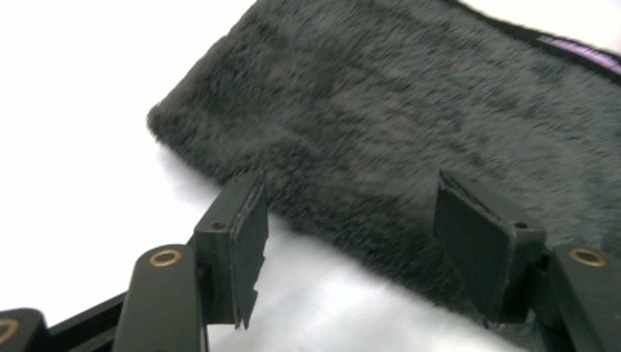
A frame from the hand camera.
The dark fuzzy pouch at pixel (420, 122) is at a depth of 125 millimeters.
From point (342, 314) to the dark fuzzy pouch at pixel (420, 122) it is 76 millimeters.
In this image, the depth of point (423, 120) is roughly 125 millimeters.
